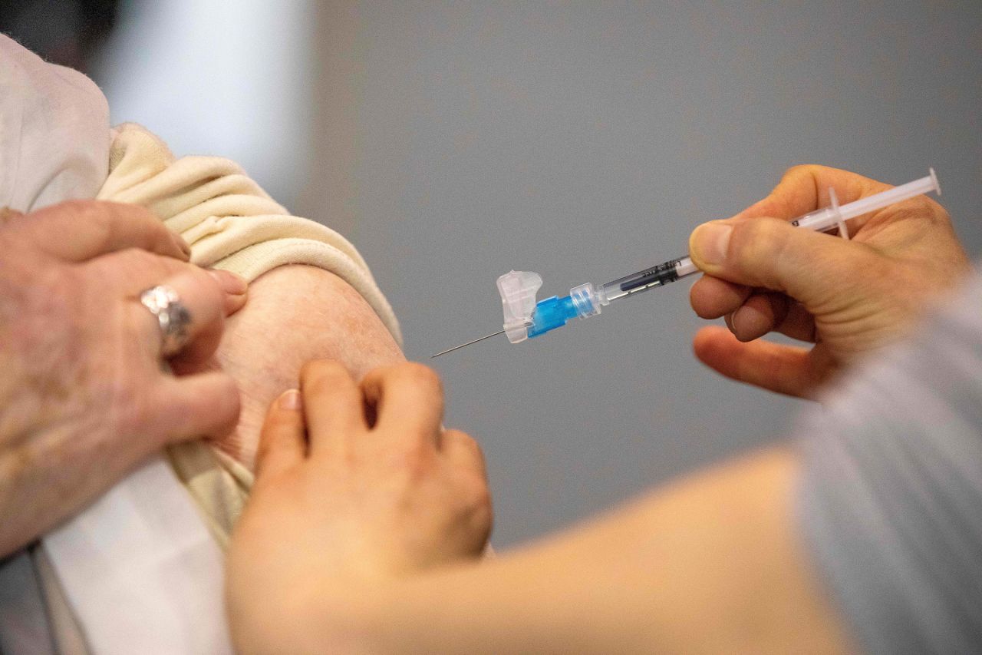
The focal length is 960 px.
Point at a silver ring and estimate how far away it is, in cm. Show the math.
Pixel: (168, 318)
Opposite edges: (157, 286), (179, 351)
Span in the image = sqrt((179 - 157)^2 + (351 - 286)^2) = 69 px
True span ≈ 1.9 cm
Distance = focal length * true span / span in the image = 960 * 1.9 / 69 = 26.4 cm
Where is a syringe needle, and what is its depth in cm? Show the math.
Pixel: (466, 343)
Opposite edges: (430, 357), (504, 330)
Span in the image = sqrt((504 - 430)^2 + (357 - 330)^2) = 79 px
True span ≈ 2.8 cm
Distance = focal length * true span / span in the image = 960 * 2.8 / 79 = 34.0 cm
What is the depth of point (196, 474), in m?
0.269
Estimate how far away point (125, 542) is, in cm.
25.0
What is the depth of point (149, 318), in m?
0.258
